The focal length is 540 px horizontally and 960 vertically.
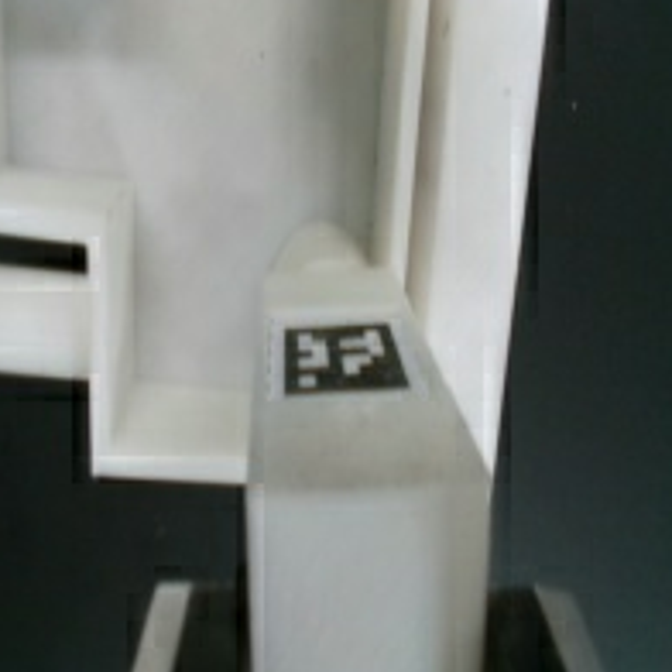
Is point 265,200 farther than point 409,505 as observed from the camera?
Yes

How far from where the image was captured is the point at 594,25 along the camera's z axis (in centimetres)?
15.2

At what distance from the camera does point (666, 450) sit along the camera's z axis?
0.586ft

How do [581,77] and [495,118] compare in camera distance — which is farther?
[581,77]

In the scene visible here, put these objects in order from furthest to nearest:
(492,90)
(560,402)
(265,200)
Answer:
(560,402)
(265,200)
(492,90)

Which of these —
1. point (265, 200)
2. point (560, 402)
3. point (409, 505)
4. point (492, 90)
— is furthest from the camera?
point (560, 402)

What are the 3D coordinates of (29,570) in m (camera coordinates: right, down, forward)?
(-0.092, 0.040, 0.161)

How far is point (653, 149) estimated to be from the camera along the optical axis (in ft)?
0.526

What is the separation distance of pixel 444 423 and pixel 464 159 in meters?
0.060

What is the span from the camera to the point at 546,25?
15.0cm

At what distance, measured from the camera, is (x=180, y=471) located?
13.2cm

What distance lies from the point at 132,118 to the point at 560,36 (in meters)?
0.116

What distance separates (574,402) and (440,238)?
0.232 ft

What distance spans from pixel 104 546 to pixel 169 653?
0.332 feet

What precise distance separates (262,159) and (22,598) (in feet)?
0.344

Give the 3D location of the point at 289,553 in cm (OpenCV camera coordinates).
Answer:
(-0.6, 1.5, 6.4)

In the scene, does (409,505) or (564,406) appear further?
(564,406)

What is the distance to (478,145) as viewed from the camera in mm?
125

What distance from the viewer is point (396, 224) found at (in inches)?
5.10

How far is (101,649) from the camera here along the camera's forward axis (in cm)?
16.8

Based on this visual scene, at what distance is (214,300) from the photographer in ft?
0.497

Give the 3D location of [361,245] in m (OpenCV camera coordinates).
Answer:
(0.007, -0.014, 0.153)
